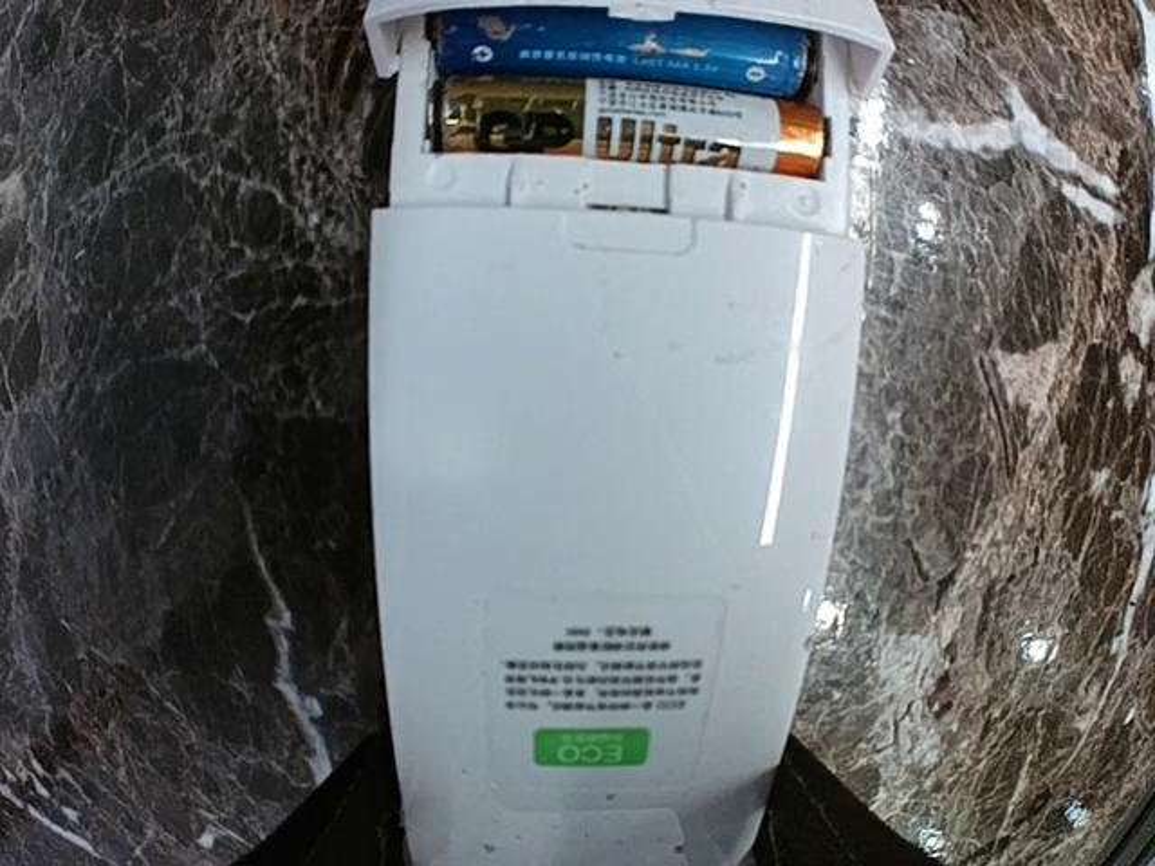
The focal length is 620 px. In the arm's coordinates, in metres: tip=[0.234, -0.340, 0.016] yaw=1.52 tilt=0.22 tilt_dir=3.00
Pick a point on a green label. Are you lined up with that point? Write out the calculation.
Green label: at (580, 747)
Going straight down, the gripper lands at: (576, 763)
Error right in the image ≈ 0.000 m
Error up in the image ≈ 0.017 m
Image right, in the arm's axes = (cos(yaw), sin(yaw)) = (cos(1.52), sin(1.52)) = (0.051, 0.999)
Image up, in the arm's axes = (-sin(yaw), cos(yaw)) = (-0.999, 0.051)
Move = error right * image right + error up * image up = 0.000 * (0.051, 0.999) + 0.017 * (-0.999, 0.051) = (-0.017, 0.001) m
Target = tip + move = (0.234, -0.340) + (-0.017, 0.001) = (0.217, -0.339) m
Distance to move = sqrt((-0.017)^2 + 0.001^2) = 0.017 m
Lined up (within 0.02 m)? 0.017 < 0.02, so yes
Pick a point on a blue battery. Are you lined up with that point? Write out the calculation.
Blue battery: at (760, 58)
Going straight down, the gripper lands at: (576, 763)
Error right in the image ≈ 0.021 m
Error up in the image ≈ 0.099 m
Image right, in the arm's axes = (cos(yaw), sin(yaw)) = (cos(1.52), sin(1.52)) = (0.051, 0.999)
Image up, in the arm's axes = (-sin(yaw), cos(yaw)) = (-0.999, 0.051)
Move = error right * image right + error up * image up = 0.021 * (0.051, 0.999) + 0.099 * (-0.999, 0.051) = (-0.098, 0.026) m
Target = tip + move = (0.234, -0.340) + (-0.098, 0.026) = (0.136, -0.314) m
Distance to move = sqrt((-0.098)^2 + 0.026^2) = 0.101 m
Lined up (within 0.02 m)? 0.101 >= 0.02, so no
